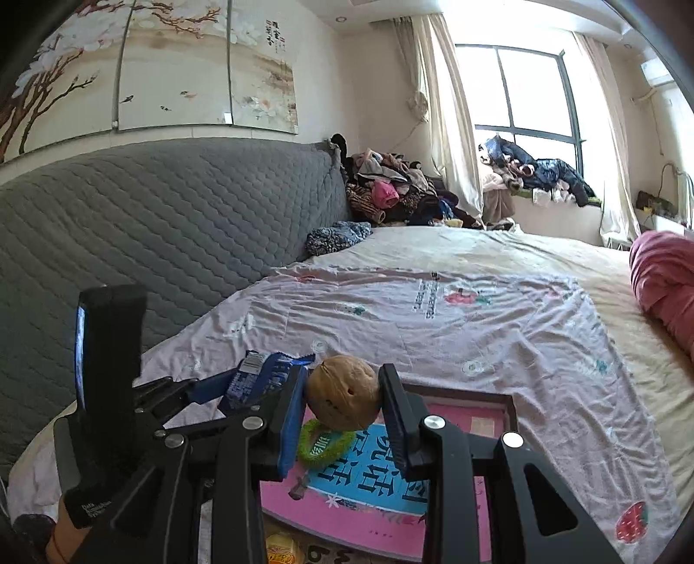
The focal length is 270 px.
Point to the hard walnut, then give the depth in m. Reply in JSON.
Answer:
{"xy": [345, 397], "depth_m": 0.103}

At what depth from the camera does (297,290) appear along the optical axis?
738 mm

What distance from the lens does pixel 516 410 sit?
0.264m

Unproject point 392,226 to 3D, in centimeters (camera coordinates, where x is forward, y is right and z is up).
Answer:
(157.8, 29.3, 47.6)

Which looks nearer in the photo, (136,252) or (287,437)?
(287,437)

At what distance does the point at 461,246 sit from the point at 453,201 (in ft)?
3.416

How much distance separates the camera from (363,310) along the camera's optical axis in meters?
0.592

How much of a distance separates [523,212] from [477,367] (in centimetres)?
240.0

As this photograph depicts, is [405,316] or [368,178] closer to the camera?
[405,316]

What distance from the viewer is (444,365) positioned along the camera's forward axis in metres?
0.399

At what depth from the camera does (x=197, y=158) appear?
2.317 feet

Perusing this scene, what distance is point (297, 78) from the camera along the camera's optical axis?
1358mm

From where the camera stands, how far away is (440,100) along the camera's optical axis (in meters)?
1.720

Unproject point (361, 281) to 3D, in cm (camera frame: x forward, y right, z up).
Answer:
(74.2, 4.8, 6.2)

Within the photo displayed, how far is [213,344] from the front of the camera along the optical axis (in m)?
0.536

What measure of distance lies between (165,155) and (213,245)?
0.354m

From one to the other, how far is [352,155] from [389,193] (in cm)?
63.8

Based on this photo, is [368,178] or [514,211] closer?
[368,178]
